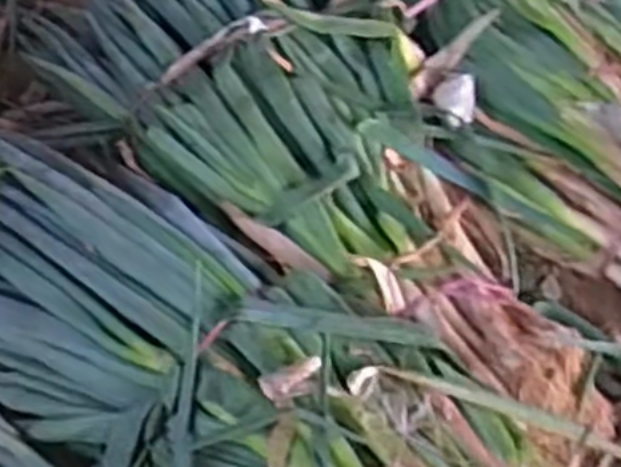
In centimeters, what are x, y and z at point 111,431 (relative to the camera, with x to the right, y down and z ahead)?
(-21.0, 20.8, 98.9)

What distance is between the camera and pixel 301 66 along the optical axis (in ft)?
4.215

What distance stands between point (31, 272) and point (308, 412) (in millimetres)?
383

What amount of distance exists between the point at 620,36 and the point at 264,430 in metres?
0.673

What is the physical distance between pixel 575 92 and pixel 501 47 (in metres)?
0.116

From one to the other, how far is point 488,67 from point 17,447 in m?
0.748

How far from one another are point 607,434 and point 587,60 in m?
0.454

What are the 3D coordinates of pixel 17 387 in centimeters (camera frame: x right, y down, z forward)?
(-32.9, 17.3, 105.2)

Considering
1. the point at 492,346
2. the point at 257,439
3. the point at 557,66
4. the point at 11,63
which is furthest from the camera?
the point at 11,63

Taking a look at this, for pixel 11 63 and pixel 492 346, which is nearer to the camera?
pixel 492 346

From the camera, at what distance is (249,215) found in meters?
1.172

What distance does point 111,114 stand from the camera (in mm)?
1324

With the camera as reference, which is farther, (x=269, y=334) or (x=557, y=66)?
(x=557, y=66)

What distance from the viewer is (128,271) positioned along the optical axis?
102.6cm

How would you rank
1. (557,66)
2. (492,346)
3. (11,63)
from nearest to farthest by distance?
(492,346) < (557,66) < (11,63)

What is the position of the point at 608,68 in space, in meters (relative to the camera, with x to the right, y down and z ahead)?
(0.359, -0.200, 1.183)

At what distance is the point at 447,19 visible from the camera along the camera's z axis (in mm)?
1323

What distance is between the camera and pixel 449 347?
1.019m

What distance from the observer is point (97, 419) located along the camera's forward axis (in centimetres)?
99.9

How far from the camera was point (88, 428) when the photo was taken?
1.002 metres

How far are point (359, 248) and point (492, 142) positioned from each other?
0.718ft

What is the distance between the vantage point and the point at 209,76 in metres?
1.270
